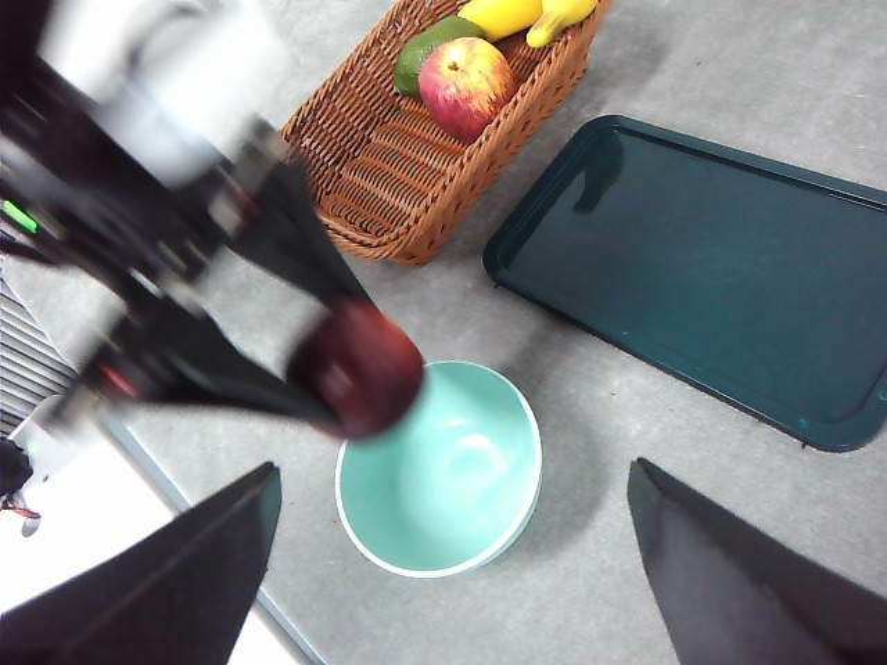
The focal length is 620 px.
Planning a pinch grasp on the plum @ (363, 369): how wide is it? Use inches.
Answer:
1.6 in
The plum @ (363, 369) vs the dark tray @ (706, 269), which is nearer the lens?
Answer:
The plum
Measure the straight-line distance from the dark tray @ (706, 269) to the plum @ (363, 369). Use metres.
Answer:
0.259 m
